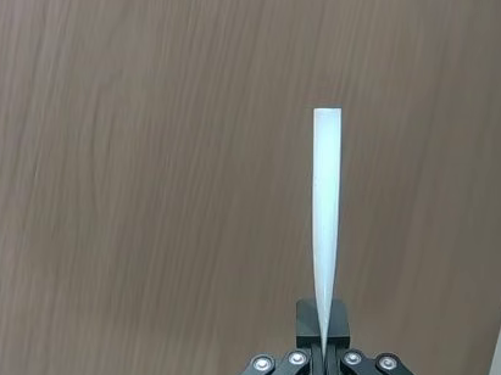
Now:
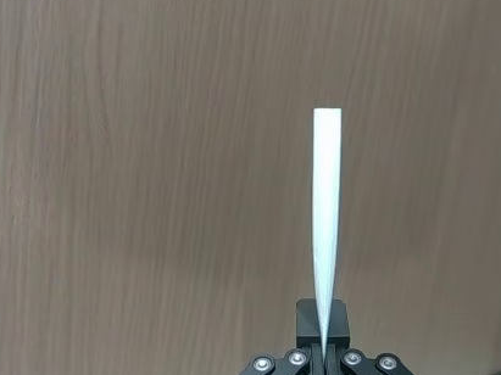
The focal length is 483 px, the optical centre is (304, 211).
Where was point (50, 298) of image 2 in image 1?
[28, 360]
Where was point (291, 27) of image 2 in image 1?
[267, 115]
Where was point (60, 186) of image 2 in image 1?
[46, 256]
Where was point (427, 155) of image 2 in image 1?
[389, 226]
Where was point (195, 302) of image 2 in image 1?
[164, 364]
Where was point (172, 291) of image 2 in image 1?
[143, 353]
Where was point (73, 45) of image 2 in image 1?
[70, 132]
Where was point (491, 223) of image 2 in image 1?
[451, 289]
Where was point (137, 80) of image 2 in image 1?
[124, 162]
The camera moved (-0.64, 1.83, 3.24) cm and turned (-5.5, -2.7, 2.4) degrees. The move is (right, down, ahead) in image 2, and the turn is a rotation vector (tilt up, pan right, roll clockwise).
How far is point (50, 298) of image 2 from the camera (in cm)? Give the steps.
Same point in image 1: (28, 360)
Lens distortion: small
Without the rotation = (28, 360) rotated by (5.5, 2.7, -2.4) degrees = (69, 318)
Disparity in y = 318 - 298 = 20 px
Pixels from centre = 318 - 211 = 107 px
Depth = (focal length * move down - pixels from centre * move ahead) / disparity = (483 * 1.83 - 107 * 3.24) / 20 = (883.89 - 346.68) / 20 = 537.21 / 20 = 26.9 cm
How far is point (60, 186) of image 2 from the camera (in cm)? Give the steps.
Same point in image 1: (46, 256)
Lens distortion: small
Without the rotation = (46, 256) rotated by (5.5, 2.7, -2.4) degrees = (77, 219)
Disparity in y = 219 - 186 = 33 px
Pixels from centre = 219 - 211 = 8 px
Depth = (focal length * move down - pixels from centre * move ahead) / disparity = (483 * 1.83 - 8 * 3.24) / 33 = (883.89 - 25.92) / 33 = 857.97 / 33 = 26.0 cm
